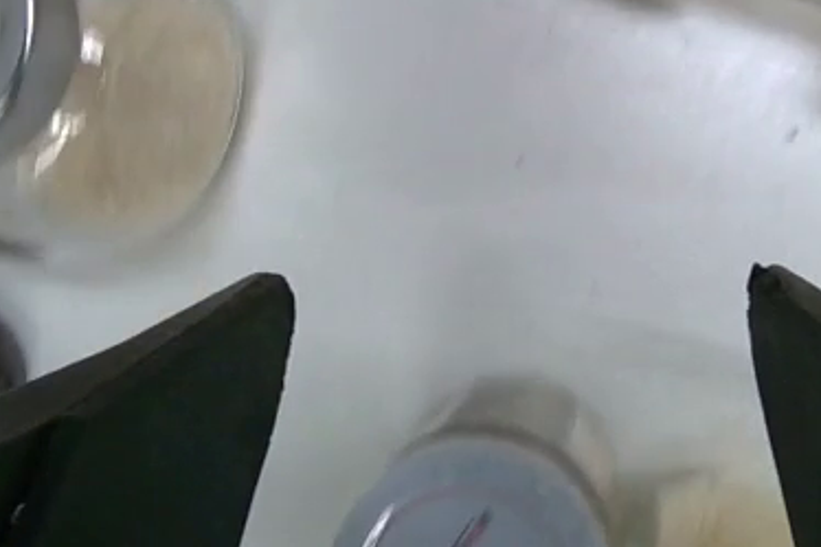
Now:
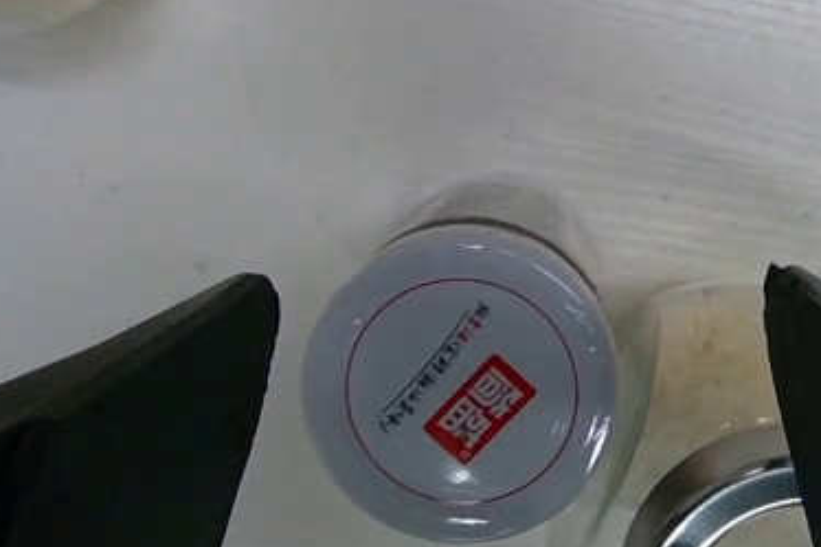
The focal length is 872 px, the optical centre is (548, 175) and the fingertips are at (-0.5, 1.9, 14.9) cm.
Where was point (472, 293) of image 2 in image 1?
[478, 499]
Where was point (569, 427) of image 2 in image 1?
out of view
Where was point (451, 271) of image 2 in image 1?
[459, 479]
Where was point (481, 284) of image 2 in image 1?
[482, 497]
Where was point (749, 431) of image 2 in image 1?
out of view
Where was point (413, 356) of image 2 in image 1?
out of view
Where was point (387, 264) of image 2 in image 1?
[404, 472]
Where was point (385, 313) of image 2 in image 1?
[401, 518]
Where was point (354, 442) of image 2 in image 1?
out of view
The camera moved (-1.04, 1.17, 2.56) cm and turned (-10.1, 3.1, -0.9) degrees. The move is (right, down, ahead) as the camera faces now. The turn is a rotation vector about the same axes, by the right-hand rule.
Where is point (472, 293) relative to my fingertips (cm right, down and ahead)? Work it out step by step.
Same point in image 1: (478, 499)
Lens distortion: small
With the camera's turn undone = (478, 499) rotated by (10.1, -3.1, 0.9) degrees = (431, 333)
Shift in x = 431 - 472 = -41 px
Pixels from centre = 431 - 548 = -117 px
Depth = (focal length * move right - pixels from centre * move ahead) / shift = (872 * (-1.04) - (-117) * 2.56) / (-41) = (-906.88 - (-299.52)) / (-41) = -607.36 / (-41) = 14.8 cm
Right of the camera = (x - centre x) * depth / focal length = (472 - 548) * 14.8 / 872 = -1.3 cm
Down from the camera = (y - centre y) * depth / focal length = (293 - 175) * 14.8 / 872 = 2.0 cm
Offset = (right, down, depth) - fingertips = (-1.3, 2.0, 14.8) - (-0.5, 1.9, 14.9) = (-0.8, 0.1, -0.1) cm
Between the fingers? yes
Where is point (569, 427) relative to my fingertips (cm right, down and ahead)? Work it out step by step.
Same point in image 1: out of view, so can't triangulate
Estimated depth ≈ 15.2 cm
Right of the camera = (x - centre x) * depth / focal length = (569 - 548) * 15.2 / 872 = 0.4 cm
Down from the camera = (y - centre y) * depth / focal length = (427 - 175) * 15.2 / 872 = 4.4 cm
Offset = (right, down, depth) - fingertips = (0.4, 4.4, 15.2) - (-0.5, 1.9, 14.9) = (0.9, 2.5, 0.3) cm
Between the fingers? no
